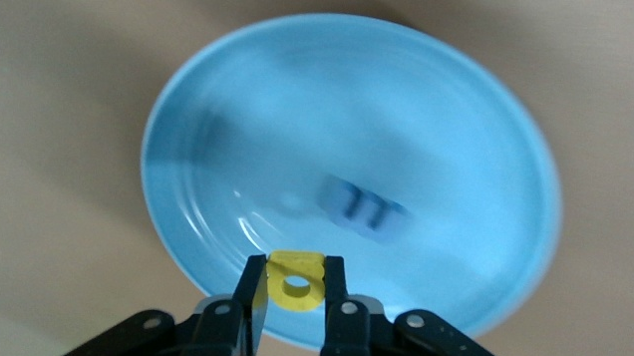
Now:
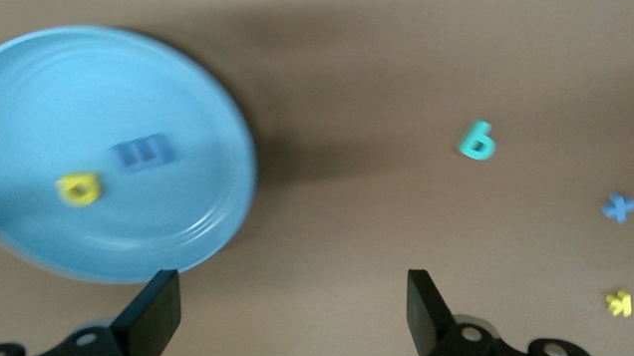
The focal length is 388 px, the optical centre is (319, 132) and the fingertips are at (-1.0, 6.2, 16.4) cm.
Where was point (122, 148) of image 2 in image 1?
[353, 192]
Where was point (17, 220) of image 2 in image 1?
[162, 160]
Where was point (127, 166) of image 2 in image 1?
[345, 215]
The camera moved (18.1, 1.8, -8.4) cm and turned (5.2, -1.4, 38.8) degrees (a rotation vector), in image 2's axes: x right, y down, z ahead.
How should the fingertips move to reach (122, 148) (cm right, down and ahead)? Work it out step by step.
In image 1: (353, 192)
Lens distortion: small
Without the rotation = (353, 192) rotated by (-5.2, 1.4, -38.8) degrees = (405, 188)
Shift in x = 405 - 122 = 283 px
Pixels from centre = 405 - 319 = 86 px
Depth = (focal length * move right - pixels from centre * move ahead) / shift = (388 * 18.1 - 86 * (-8.4)) / 283 = (7022.8 - (-722.4)) / 283 = 7745.2 / 283 = 27.4 cm
Right of the camera = (x - centre x) * depth / focal length = (122 - 319) * 27.4 / 388 = -13.9 cm
Down from the camera = (y - centre y) * depth / focal length = (148 - 132) * 27.4 / 388 = 1.1 cm
From the fingertips = (right, down, depth) - fingertips = (-13.9, 1.1, 27.4) - (-1.0, 6.2, 16.4) = (-12.9, -5.1, 11.0) cm
Between the fingers? no
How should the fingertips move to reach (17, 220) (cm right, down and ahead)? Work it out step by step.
In image 1: (162, 160)
Lens distortion: small
Without the rotation = (162, 160) rotated by (-5.2, 1.4, -38.8) degrees = (233, 284)
Shift in x = 233 - 17 = 216 px
Pixels from centre = 233 - 319 = -86 px
Depth = (focal length * move right - pixels from centre * move ahead) / shift = (388 * 18.1 - (-86) * (-8.4)) / 216 = (7022.8 - 722.4) / 216 = 6300.4 / 216 = 29.2 cm
Right of the camera ≈ -23.0 cm
Down from the camera ≈ 6.8 cm
From the fingertips = (right, down, depth) - fingertips = (-23.0, 6.8, 29.2) - (-1.0, 6.2, 16.4) = (-22.0, 0.6, 12.8) cm
Between the fingers? no
